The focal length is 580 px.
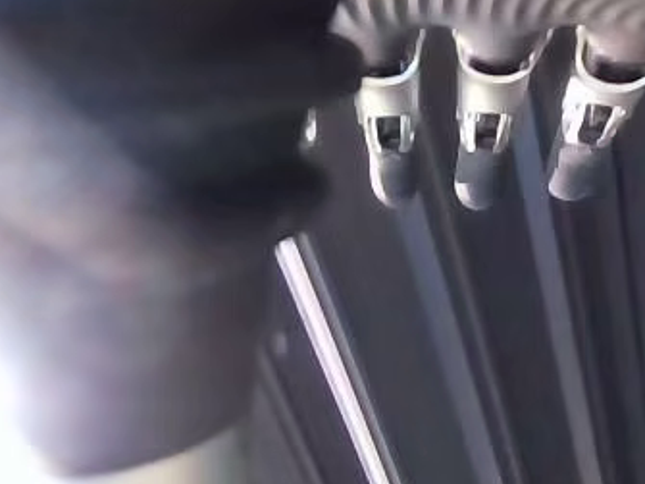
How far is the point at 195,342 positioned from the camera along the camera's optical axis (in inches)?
2.84

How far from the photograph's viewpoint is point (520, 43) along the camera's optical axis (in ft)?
0.378

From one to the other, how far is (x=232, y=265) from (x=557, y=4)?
55 millimetres

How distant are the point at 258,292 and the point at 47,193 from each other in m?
0.027

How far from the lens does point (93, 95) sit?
51mm

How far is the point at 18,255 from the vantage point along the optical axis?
6.1 centimetres

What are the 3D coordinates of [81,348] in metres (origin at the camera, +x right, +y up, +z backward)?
(-0.027, -0.012, -0.069)

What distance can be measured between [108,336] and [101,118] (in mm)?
27

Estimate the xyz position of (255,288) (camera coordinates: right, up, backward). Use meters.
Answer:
(-0.008, -0.006, -0.072)

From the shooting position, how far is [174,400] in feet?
0.272

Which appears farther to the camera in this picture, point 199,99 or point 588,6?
point 588,6

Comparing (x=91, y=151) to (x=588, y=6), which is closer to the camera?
(x=91, y=151)

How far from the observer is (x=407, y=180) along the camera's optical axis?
182 millimetres

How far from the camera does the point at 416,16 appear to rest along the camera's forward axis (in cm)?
8.4

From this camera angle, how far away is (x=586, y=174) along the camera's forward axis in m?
0.167

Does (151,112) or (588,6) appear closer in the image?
(151,112)

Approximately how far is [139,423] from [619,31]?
91 mm

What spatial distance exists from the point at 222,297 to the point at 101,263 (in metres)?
0.014

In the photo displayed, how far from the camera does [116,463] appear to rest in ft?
0.293

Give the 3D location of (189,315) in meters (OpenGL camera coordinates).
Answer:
(-0.015, -0.009, -0.068)
